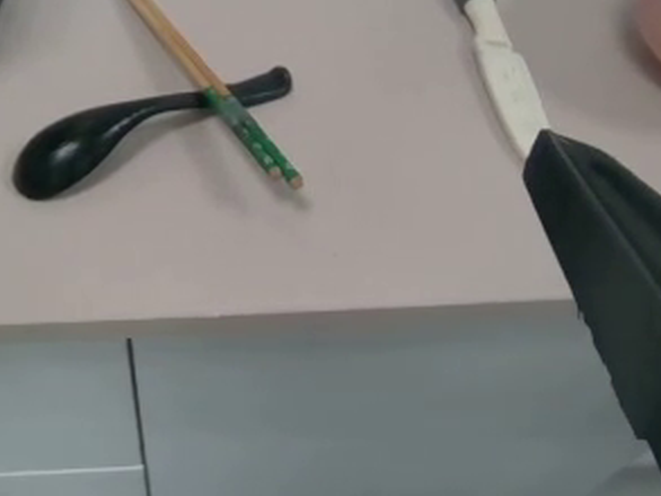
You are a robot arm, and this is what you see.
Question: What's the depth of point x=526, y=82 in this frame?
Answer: 43.0cm

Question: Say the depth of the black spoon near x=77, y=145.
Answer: 32.4cm

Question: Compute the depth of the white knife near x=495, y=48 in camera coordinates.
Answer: 44.5cm

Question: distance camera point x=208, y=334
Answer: 31.7cm

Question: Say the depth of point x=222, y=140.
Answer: 36.7cm

